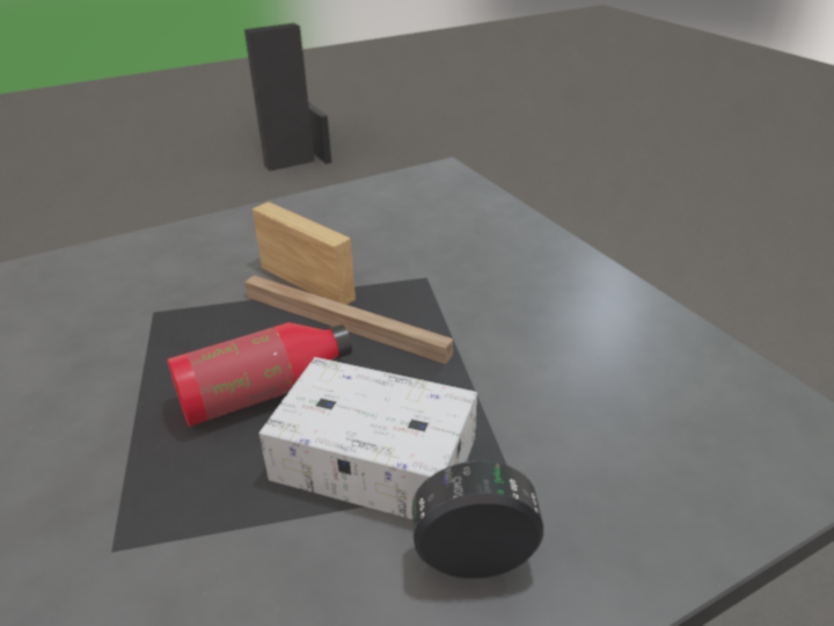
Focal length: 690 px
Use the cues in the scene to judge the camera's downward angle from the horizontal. 35 deg
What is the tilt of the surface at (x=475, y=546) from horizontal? 90 deg
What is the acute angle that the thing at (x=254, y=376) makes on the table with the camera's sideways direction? 28 deg
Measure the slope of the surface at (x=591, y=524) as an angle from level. 0 deg
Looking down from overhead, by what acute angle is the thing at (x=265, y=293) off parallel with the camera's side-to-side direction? 29 deg
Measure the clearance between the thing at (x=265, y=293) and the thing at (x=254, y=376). 37 millimetres
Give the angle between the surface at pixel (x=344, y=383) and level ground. 0 deg
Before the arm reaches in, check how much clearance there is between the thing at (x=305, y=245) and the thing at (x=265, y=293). 13 millimetres
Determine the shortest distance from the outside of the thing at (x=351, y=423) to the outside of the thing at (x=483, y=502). 11 millimetres
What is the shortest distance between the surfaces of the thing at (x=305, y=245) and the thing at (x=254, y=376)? 80 millimetres
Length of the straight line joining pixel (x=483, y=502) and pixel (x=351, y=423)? 137 millimetres
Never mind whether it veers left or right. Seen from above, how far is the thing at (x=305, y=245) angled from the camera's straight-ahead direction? 48 deg
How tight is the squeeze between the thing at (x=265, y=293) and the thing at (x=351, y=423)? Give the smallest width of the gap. 87 millimetres
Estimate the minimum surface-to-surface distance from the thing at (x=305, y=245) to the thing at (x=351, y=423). 147 millimetres
